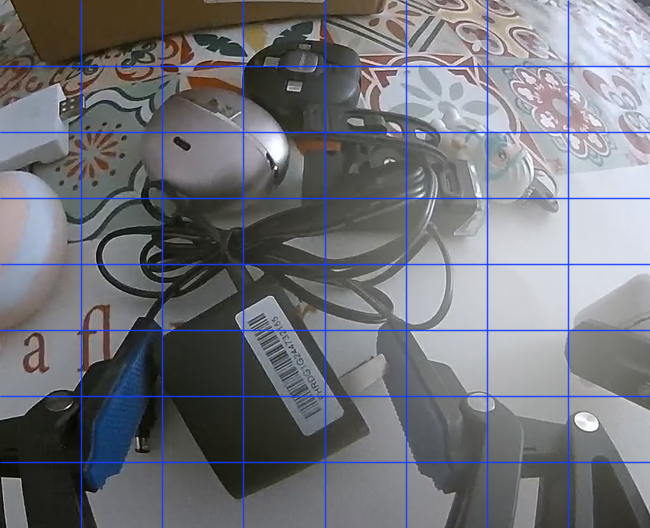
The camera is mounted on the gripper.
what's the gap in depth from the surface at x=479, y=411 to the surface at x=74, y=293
by 5.3 cm
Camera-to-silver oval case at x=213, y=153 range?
About 12.9 cm.
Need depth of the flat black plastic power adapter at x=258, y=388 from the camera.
I'd say 9.5 cm.
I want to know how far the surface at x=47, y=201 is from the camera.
About 12.1 cm.
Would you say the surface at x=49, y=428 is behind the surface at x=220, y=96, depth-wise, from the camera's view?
No.
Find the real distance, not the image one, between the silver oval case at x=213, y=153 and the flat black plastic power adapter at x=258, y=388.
About 8.1 cm.
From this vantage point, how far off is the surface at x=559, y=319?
Estimated at 14.3 cm.
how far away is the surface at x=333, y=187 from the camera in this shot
Estimated at 12.9 cm.
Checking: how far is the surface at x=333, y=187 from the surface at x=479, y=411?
Close to 8.4 cm.
